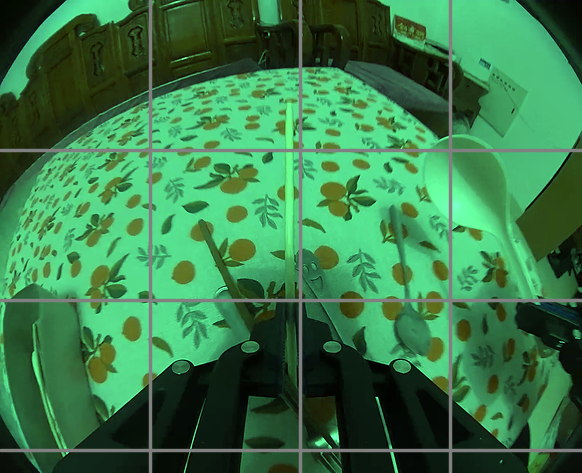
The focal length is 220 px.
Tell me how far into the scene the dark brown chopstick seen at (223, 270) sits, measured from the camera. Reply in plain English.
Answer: Roughly 16.8 centimeters from the viewpoint.
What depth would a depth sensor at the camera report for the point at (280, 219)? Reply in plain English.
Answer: Roughly 19.3 centimeters from the viewpoint.
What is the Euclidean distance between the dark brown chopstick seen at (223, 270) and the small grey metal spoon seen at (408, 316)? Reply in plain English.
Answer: I'd say 15.1 centimeters.
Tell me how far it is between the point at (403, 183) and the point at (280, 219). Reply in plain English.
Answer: 15.0 centimeters
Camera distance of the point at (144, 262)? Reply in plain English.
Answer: Roughly 16.8 centimeters from the viewpoint.
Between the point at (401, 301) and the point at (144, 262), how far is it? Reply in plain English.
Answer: Roughly 21.9 centimeters in a straight line.
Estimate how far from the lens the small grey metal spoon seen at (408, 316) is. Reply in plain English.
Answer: Around 15.3 centimeters.
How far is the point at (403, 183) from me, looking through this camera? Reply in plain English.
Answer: That's 22.5 centimeters.
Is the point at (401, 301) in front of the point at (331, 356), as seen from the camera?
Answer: No
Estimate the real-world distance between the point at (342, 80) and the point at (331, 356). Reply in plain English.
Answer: Roughly 53.6 centimeters.
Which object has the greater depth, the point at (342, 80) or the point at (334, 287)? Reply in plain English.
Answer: It would be the point at (342, 80).
